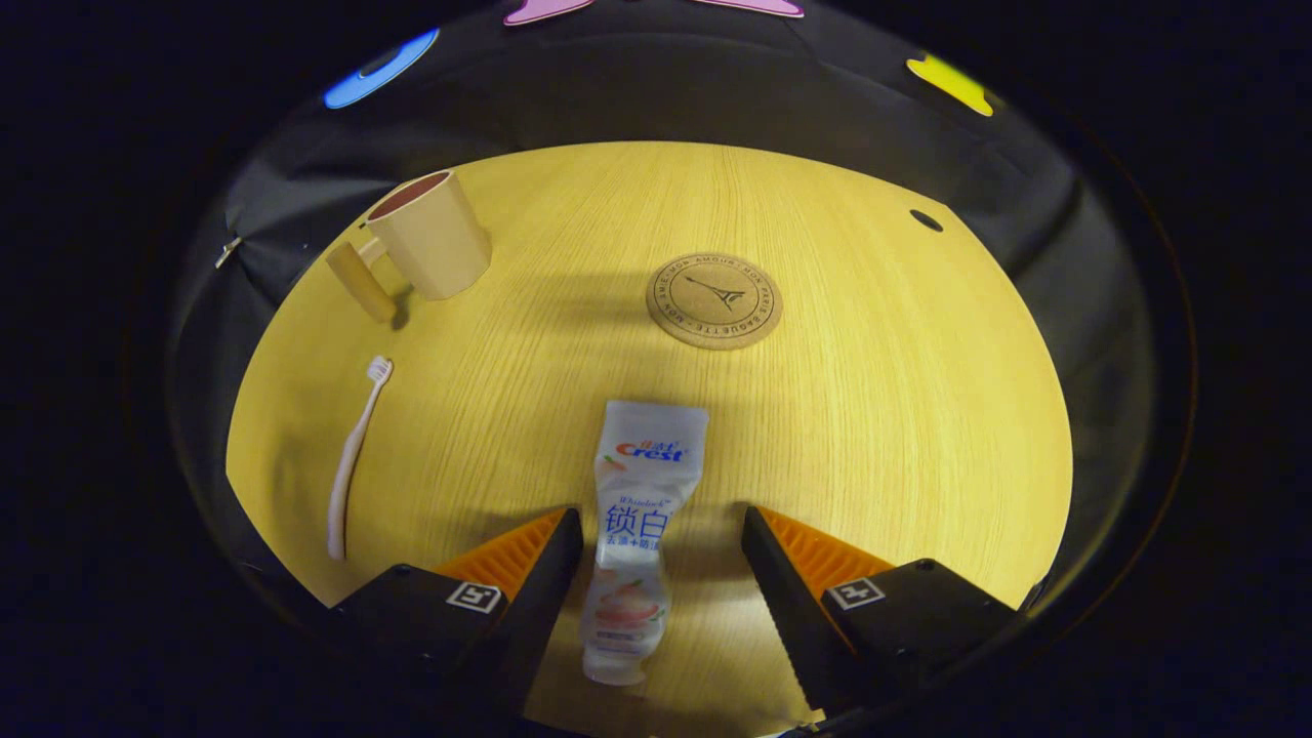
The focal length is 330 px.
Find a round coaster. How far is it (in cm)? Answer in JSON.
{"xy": [714, 300], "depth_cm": 21.3}
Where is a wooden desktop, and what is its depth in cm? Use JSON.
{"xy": [882, 410], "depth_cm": 17.2}
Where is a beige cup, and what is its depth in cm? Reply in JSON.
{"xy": [431, 234], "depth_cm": 16.7}
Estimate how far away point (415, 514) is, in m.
0.143
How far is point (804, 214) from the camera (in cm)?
28.0
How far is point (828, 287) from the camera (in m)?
0.224
